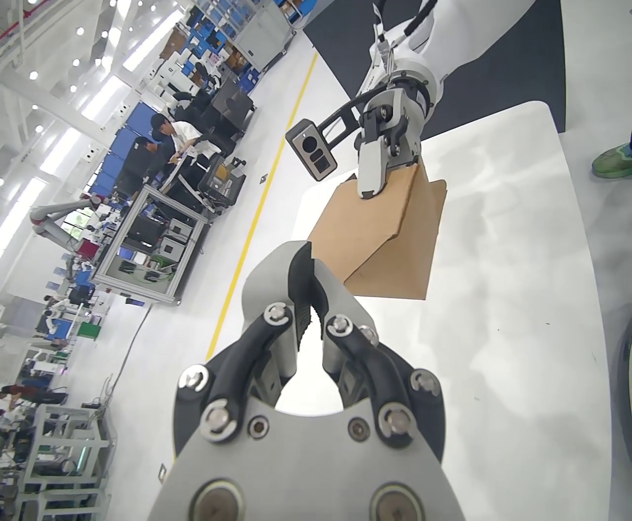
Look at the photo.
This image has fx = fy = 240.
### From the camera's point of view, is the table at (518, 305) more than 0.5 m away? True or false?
False

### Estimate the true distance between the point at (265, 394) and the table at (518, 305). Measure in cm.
36.9 cm

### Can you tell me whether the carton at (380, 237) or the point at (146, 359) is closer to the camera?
The carton at (380, 237)

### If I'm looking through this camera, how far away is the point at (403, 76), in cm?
24.0 cm

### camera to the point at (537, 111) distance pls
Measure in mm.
373 mm

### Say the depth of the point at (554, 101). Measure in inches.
32.1 in

